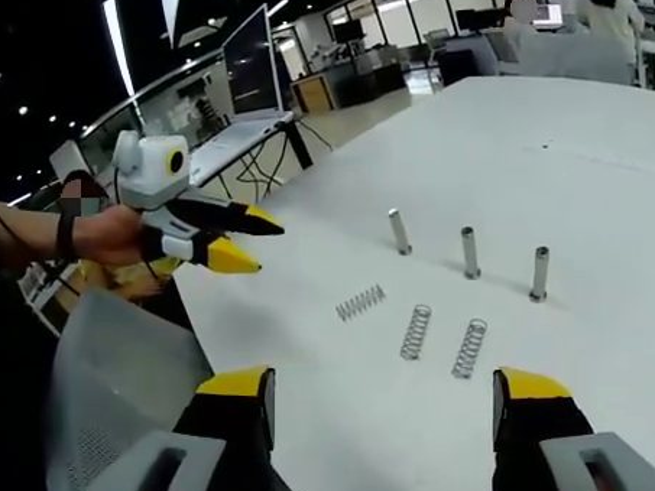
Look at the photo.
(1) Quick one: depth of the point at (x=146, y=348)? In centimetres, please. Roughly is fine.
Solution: roughly 34 centimetres
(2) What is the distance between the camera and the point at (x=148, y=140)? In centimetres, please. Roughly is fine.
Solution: roughly 26 centimetres
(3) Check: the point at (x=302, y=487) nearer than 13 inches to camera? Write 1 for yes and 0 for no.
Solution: 1
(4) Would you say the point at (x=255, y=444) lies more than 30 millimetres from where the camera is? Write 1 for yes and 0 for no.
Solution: 1
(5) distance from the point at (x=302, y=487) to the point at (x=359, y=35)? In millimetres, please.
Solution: roughly 5565 millimetres
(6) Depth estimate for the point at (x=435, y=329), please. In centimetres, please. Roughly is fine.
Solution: roughly 26 centimetres
